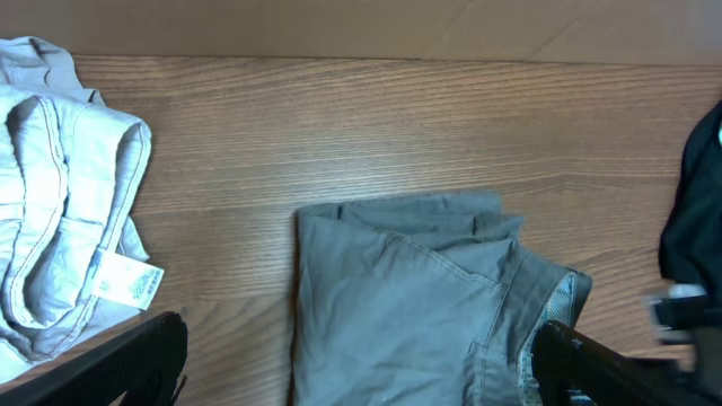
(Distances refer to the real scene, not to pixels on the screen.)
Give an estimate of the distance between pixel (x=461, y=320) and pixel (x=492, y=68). Looks like 313 millimetres.
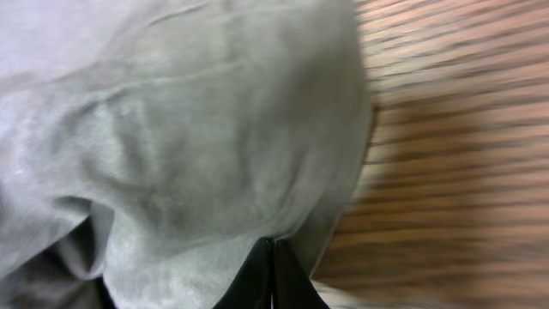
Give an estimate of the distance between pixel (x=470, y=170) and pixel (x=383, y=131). Looks like 25 millimetres.
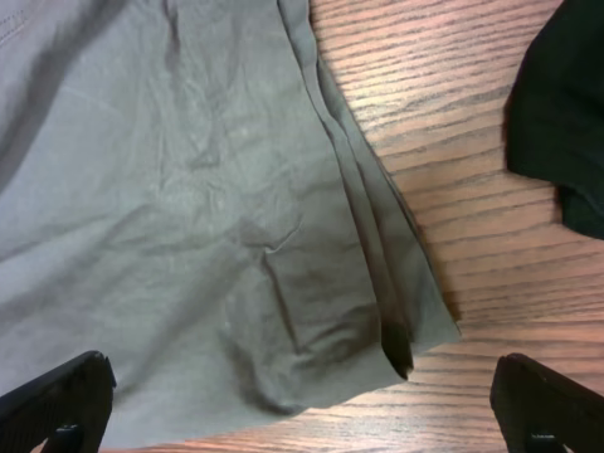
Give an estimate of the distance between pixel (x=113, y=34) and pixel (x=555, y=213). Looks like 251 millimetres.
